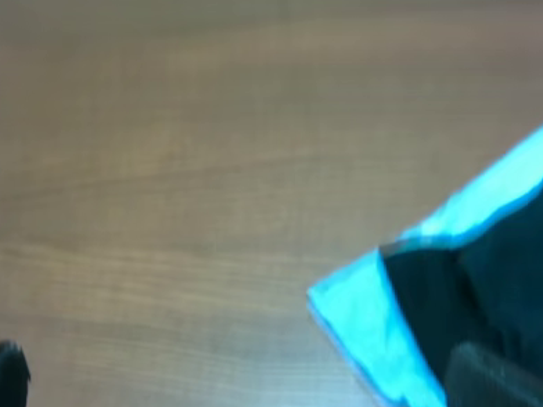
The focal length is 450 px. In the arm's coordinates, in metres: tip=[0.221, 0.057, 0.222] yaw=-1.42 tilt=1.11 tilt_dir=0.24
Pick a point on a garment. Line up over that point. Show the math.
Garment: at (536, 272)
Going straight down, the gripper lands: below the image
Offset right in the image ≈ 0.181 m
Offset up in the image ≈ 0.132 m
Image right, in the arm's axes = (cos(yaw), sin(yaw)) = (cos(-1.42), sin(-1.42)) = (0.150, -0.989)
Image up, in the arm's axes = (-sin(yaw), cos(yaw)) = (0.989, 0.150)
Move = offset right × image right + offset up × image up = 0.181 × (0.150, -0.989) + 0.132 × (0.989, 0.150) = (0.158, -0.159) m
Target = tip + move = (0.221, 0.057) + (0.158, -0.159) = (0.379, -0.102) m
Length of the move = √(0.158² + (-0.159)²) = 0.224 m
Lined up before moving (within 0.02 m)? 0.224 ≥ 0.02, so no
